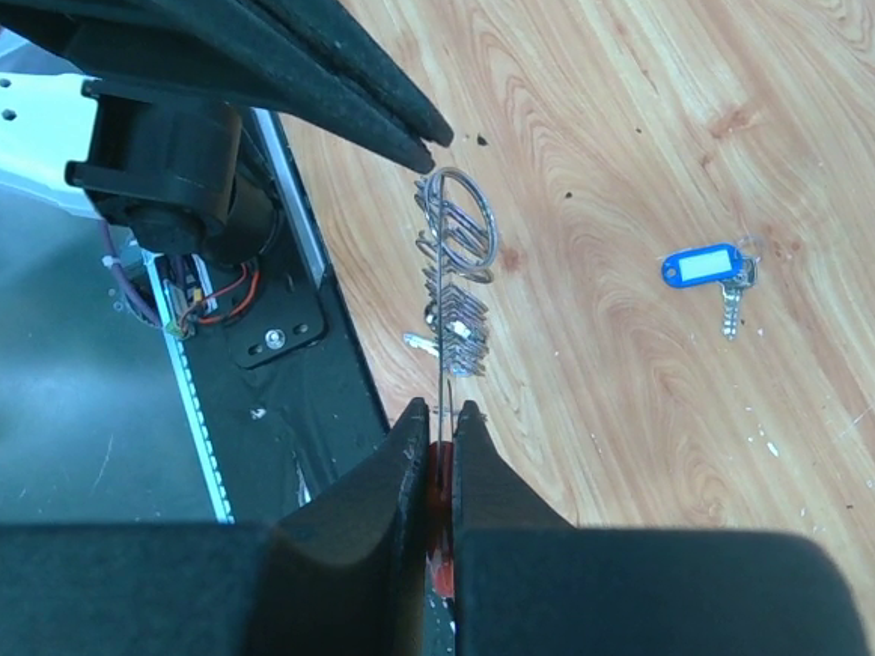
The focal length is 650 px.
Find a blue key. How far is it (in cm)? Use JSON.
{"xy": [696, 267], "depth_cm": 40.2}
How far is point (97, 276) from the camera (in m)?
0.487
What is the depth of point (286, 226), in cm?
45.7
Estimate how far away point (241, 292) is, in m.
0.453
